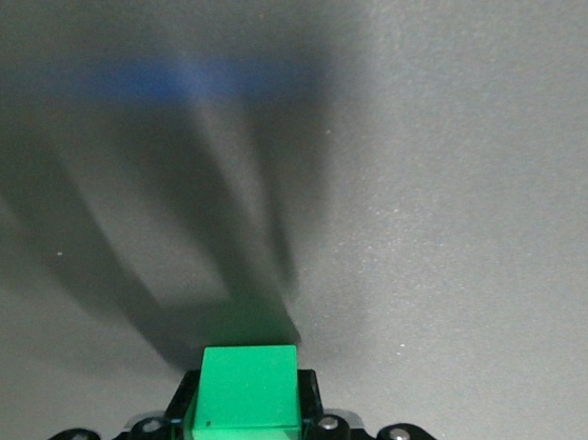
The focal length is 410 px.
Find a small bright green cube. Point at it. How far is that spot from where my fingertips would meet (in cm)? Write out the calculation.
Where the fingertips would meet: pixel (251, 411), depth ≈ 16.4 cm
Small bright green cube: pixel (247, 402), depth ≈ 13.5 cm
Ahead = object depth - fingertip depth = 13.5 - 16.4 = -2.9 cm
Right of the fingertips ≈ 0.0 cm
Down from the fingertips ≈ -1.4 cm
Total distance = sqrt(ahead^2 + right^2 + down^2) = sqrt((-2.9)^2 + 0.0^2 + (-1.4)^2) = 3.2 cm
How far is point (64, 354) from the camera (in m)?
0.15
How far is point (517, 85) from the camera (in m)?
0.10
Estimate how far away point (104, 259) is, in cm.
12.8
